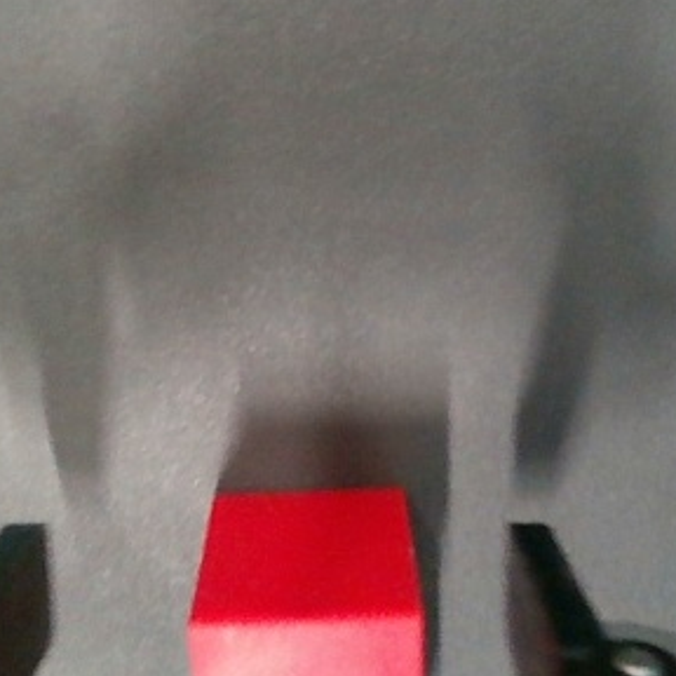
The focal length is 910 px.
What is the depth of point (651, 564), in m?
0.163
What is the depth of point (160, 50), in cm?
12.9
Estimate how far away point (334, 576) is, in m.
0.138
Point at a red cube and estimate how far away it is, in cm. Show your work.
Pixel: (303, 630)
Endpoints: (188, 650), (421, 643)
Size in pixels = sqrt((421 - 188)**2 + (650 - 643)**2) = 233 px
Physical size ~ 3.3 cm
Distance from the camera = focal length * physical size / size in pixels = 910 * 3.3 / 233 = 12.9 cm
